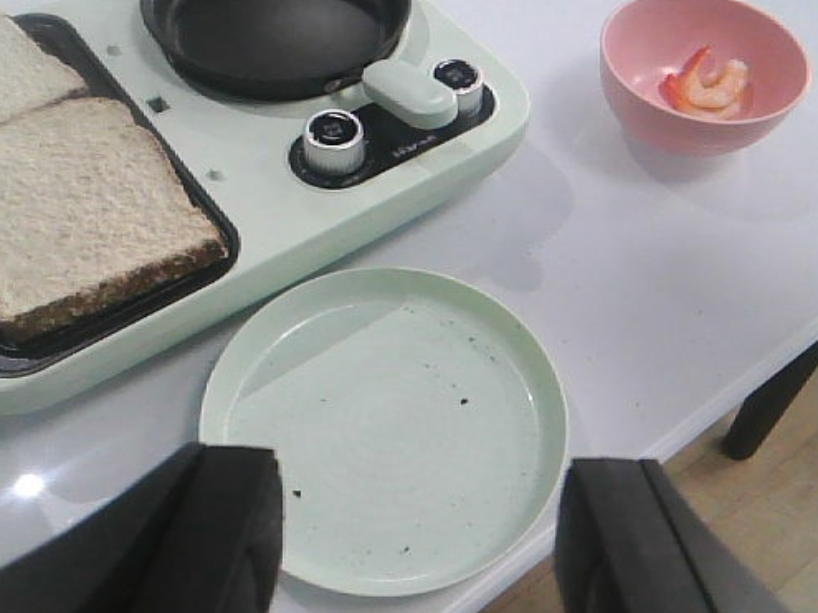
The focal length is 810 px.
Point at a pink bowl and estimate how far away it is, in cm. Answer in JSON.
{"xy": [655, 32], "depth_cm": 57.0}
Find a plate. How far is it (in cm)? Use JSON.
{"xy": [405, 400], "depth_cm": 43.3}
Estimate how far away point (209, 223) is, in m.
0.406
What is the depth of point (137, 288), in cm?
39.4
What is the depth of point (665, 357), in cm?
46.3
